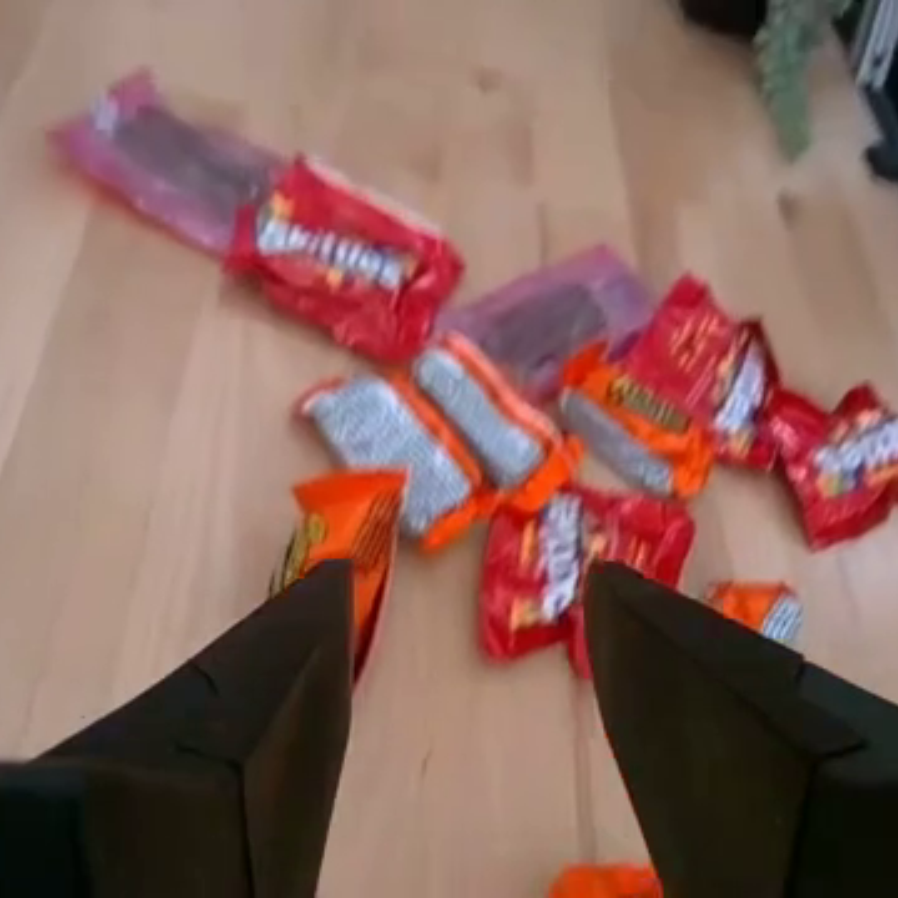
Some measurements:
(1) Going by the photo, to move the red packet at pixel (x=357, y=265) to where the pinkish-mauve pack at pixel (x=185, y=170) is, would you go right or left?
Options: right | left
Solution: left
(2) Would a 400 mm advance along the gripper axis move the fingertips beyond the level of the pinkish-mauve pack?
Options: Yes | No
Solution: Yes
